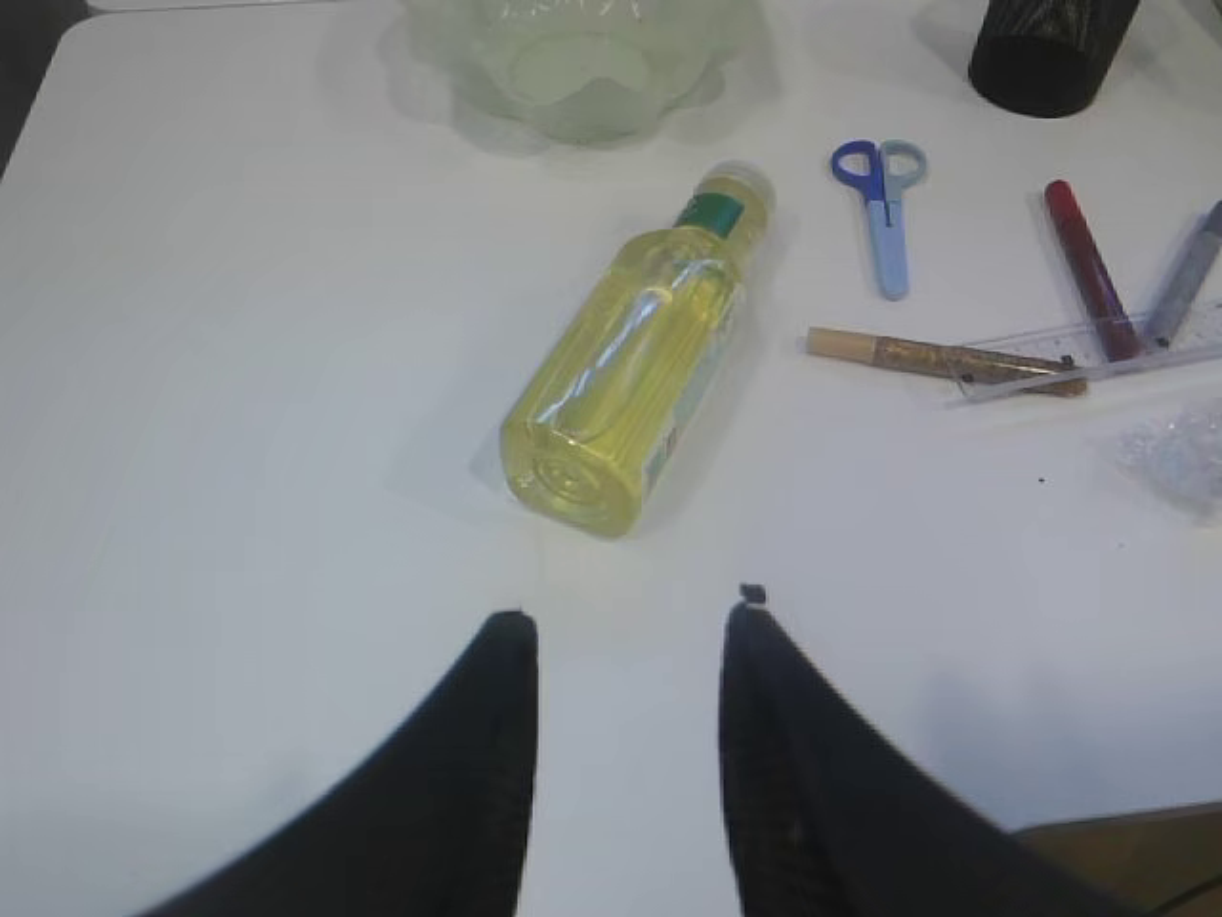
Operator: What's the yellow bottle @ (x=631, y=373)'s width?
(a) 64 mm
(b) 19 mm
(c) 35 mm
(d) 11 mm
Robot: (a)
Operator: Along the viewing direction, how far away is the yellow bottle @ (x=631, y=373)?
(a) 379 mm
(b) 194 mm
Robot: (a)
